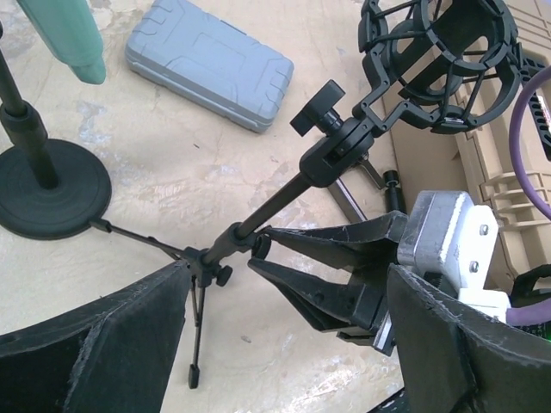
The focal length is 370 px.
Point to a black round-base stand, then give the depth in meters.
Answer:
(46,198), 0.386 meters

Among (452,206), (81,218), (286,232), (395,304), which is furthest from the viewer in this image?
(81,218)

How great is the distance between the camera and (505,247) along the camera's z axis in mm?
359

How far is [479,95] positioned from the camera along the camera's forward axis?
42.2 cm

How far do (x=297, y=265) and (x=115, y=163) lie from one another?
247 millimetres

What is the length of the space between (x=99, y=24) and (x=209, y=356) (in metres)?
0.435

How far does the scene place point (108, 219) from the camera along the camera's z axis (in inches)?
16.38

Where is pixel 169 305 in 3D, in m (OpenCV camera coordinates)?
(-0.035, 0.033, 0.126)

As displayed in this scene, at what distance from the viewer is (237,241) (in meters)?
0.293

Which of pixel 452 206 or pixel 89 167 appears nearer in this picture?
pixel 452 206

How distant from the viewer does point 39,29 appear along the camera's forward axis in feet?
0.739

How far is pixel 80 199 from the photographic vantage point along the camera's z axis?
15.66 inches

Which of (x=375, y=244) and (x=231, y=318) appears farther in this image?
(x=231, y=318)

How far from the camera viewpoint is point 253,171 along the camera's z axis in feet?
1.637

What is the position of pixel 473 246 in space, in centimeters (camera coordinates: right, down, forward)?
(8.9, 1.8, 15.8)

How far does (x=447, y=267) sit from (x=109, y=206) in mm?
371

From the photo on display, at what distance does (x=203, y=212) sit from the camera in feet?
1.497

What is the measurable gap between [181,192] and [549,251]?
15.94 inches

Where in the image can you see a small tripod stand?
(282, 202)
